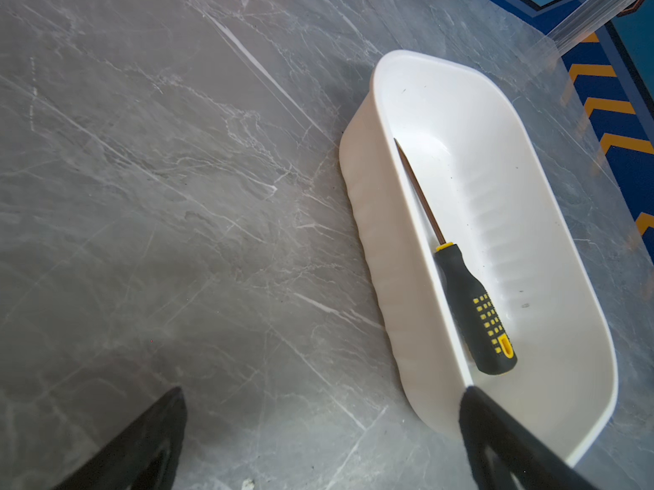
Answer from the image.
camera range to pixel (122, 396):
124 mm
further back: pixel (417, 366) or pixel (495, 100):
pixel (495, 100)
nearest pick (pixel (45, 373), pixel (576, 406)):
pixel (45, 373)
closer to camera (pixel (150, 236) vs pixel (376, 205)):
pixel (150, 236)
